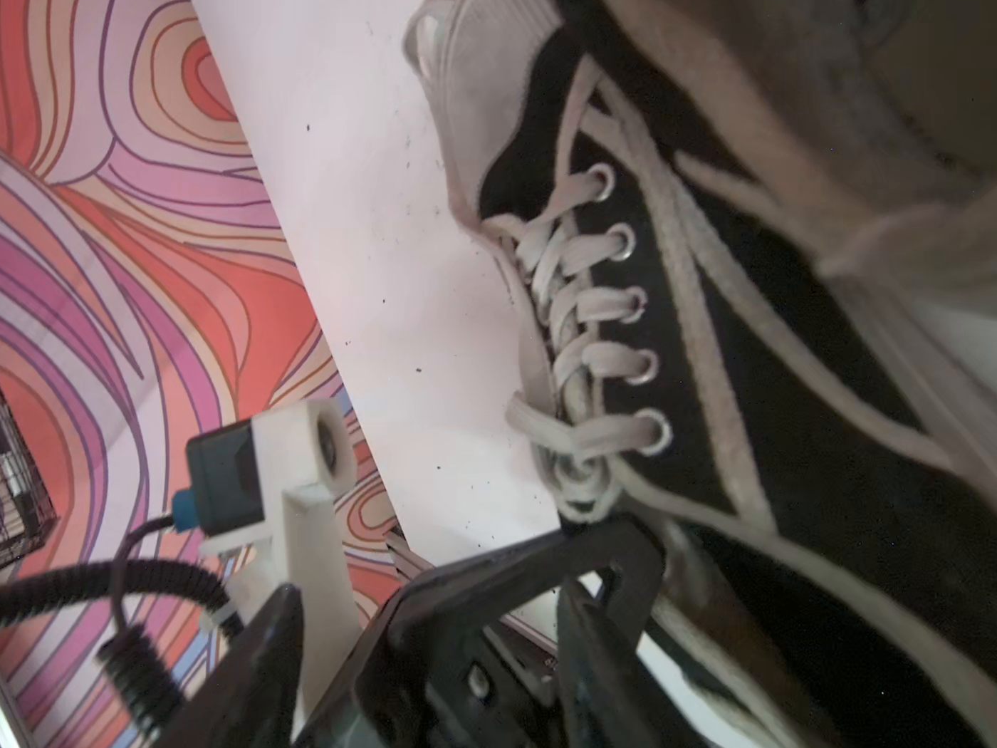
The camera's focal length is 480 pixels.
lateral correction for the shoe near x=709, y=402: right
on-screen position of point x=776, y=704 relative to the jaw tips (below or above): below
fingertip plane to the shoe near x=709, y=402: 2 cm
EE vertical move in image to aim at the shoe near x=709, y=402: up
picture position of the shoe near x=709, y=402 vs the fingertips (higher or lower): higher
